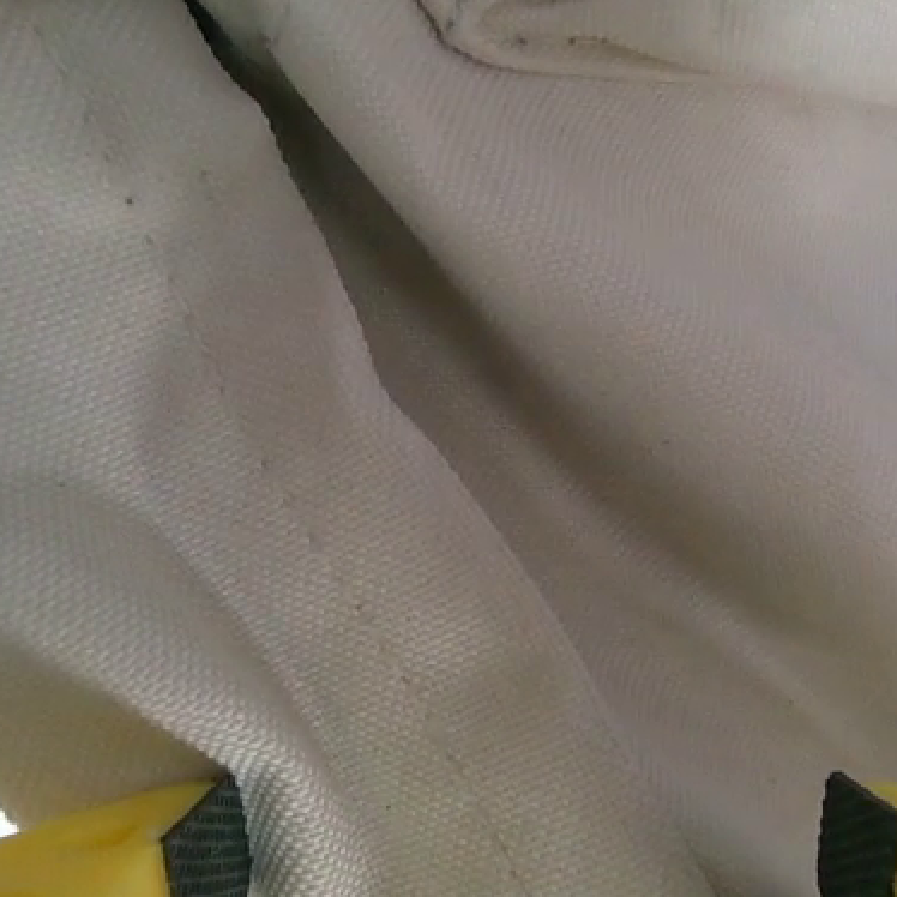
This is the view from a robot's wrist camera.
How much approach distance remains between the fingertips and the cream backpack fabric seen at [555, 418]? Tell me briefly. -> 48 millimeters more.
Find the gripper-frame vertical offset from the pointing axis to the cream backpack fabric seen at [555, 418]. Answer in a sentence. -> That's 23 millimeters up, gripper frame.
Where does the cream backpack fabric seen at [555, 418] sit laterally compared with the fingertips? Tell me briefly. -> From here, 3 millimeters right.
